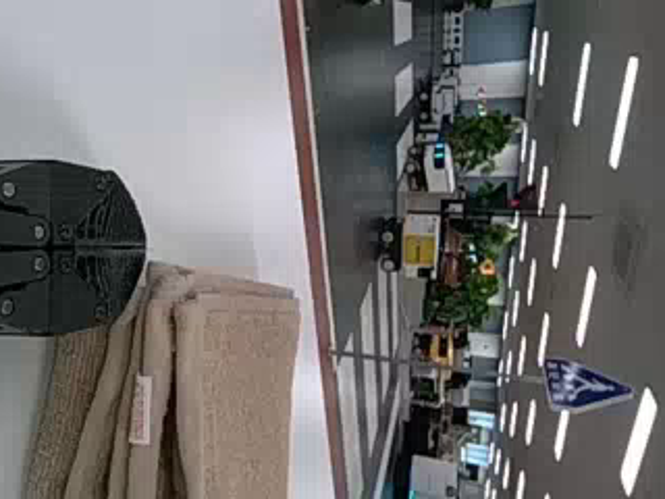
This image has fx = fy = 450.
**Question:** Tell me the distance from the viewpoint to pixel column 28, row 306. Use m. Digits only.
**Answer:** 0.158

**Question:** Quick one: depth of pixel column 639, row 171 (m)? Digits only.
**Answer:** 4.639

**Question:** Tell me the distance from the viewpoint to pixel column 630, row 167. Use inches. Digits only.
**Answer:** 192.5

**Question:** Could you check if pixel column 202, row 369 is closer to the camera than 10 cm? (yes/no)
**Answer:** No

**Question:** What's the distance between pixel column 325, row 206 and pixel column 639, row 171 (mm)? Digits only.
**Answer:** 3395

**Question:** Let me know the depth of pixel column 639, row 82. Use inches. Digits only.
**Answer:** 184.4

